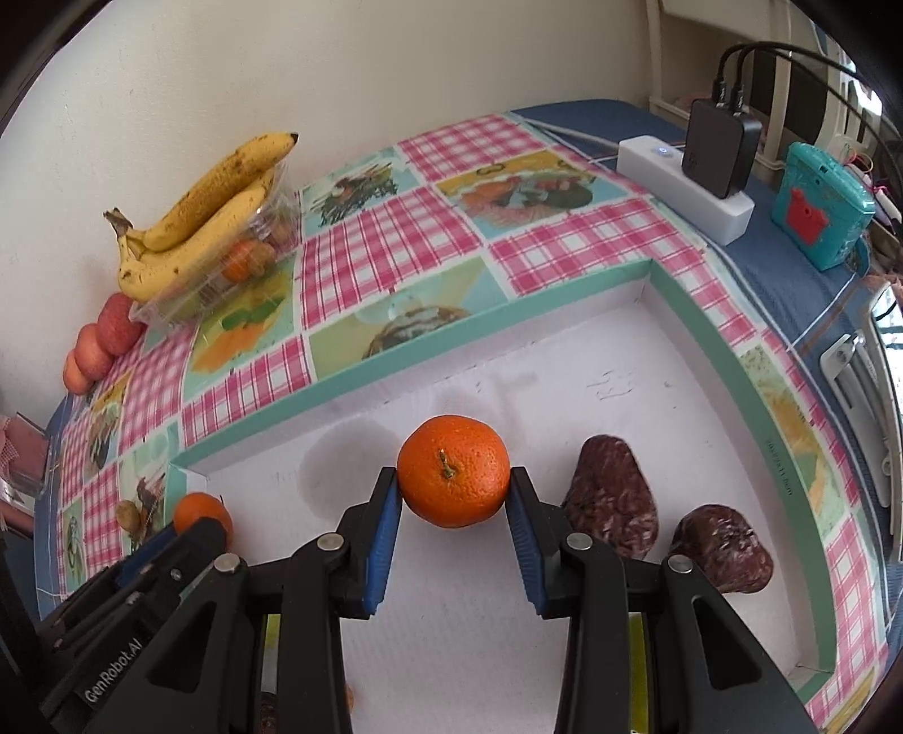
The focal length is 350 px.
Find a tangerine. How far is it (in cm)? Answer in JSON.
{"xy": [452, 462], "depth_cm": 10.4}
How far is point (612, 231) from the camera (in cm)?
18.1
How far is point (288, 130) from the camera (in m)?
0.269
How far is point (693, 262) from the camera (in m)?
0.162
